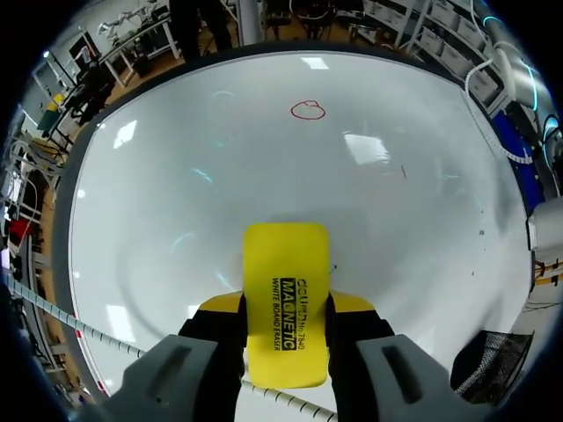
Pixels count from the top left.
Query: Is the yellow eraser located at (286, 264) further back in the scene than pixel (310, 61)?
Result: no
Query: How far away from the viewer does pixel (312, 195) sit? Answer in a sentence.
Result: The z-distance from the camera to pixel (312, 195) is 5.5 inches.
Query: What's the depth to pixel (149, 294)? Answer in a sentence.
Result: Relative to the camera, pixel (149, 294) sits at a depth of 4.6 inches.
